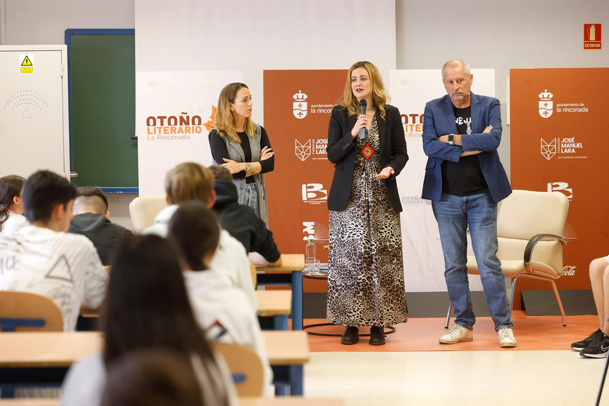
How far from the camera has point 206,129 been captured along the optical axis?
1264 centimetres

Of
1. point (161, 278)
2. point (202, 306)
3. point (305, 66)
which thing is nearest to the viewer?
point (161, 278)

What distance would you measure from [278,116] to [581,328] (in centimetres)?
384

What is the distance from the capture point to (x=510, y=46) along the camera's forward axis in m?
13.9

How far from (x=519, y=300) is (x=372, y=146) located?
12.7 feet

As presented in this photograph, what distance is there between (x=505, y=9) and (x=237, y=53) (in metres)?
3.00

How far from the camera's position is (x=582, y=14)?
13.9 meters

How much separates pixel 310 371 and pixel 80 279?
3.50m

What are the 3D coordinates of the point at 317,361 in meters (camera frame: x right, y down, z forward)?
(0.09, 1.06, 8.56)

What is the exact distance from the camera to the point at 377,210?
9165 mm

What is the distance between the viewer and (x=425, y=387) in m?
7.41

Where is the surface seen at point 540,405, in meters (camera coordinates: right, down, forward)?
(1.24, 1.06, 6.73)

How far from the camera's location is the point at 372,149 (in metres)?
9.14

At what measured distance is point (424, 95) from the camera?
497 inches

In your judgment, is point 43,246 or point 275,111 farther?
point 275,111

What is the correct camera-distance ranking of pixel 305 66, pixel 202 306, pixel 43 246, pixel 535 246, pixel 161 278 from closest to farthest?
pixel 161 278 < pixel 202 306 < pixel 43 246 < pixel 535 246 < pixel 305 66

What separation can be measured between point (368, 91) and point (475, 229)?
1.27 metres

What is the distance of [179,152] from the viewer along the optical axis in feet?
41.4

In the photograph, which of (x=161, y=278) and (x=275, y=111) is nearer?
(x=161, y=278)

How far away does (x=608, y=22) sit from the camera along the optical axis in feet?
45.5

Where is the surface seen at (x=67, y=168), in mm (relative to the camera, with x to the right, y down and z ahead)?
(-2365, -343, 12802)

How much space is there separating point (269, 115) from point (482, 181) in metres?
3.95
